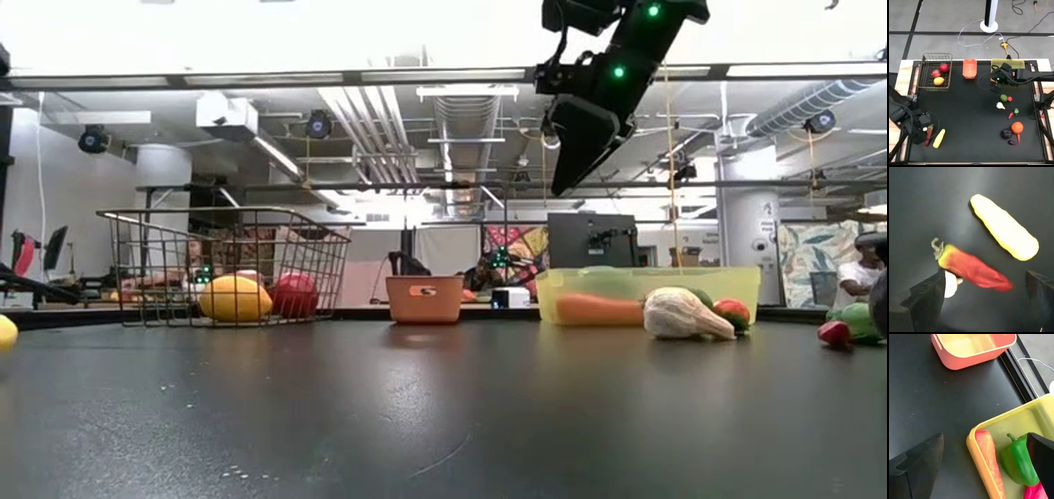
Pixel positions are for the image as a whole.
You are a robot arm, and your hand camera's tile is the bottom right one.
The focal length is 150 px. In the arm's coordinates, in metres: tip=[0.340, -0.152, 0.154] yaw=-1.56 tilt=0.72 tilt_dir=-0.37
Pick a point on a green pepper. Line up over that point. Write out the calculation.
Green pepper: at (1018, 460)
Spot straight below the gripper: (952, 452)
Error right in the picture ≈ 0.092 m
Error up in the picture ≈ -0.013 m
Picture right, in the arm's axes = (cos(yaw), sin(yaw)) = (cos(-1.56), sin(-1.56)) = (0.011, -1.000)
Picture up, in the arm's axes = (-sin(yaw), cos(yaw)) = (1.000, 0.011)
Move = error right × picture right + error up × picture up = 0.092 × (0.011, -1.000) + (-0.013) × (1.000, 0.011) = (-0.012, -0.092) m
Target = tip + move = (0.340, -0.152) + (-0.012, -0.092) = (0.328, -0.244) m
Distance to move = √((-0.012)² + (-0.092)²) = 0.093 m
Lined up before moving (within 0.02 m)? 0.093 ≥ 0.02, so no
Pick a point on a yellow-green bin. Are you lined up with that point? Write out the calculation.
Yellow-green bin: at (1044, 409)
Spot straight below the gripper: (952, 452)
Error right in the picture ≈ 0.181 m
Error up in the picture ≈ 0.087 m
Picture right, in the arm's axes = (cos(yaw), sin(yaw)) = (cos(-1.56), sin(-1.56)) = (0.011, -1.000)
Picture up, in the arm's axes = (-sin(yaw), cos(yaw)) = (1.000, 0.011)
Move = error right × picture right + error up × picture up = 0.181 × (0.011, -1.000) + 0.087 × (1.000, 0.011) = (0.089, -0.180) m
Target = tip + move = (0.340, -0.152) + (0.089, -0.180) = (0.429, -0.332) m
Distance to move = √(0.089² + (-0.180)²) = 0.201 m
Lined up (within 0.02 m)? 0.201 ≥ 0.02, so no
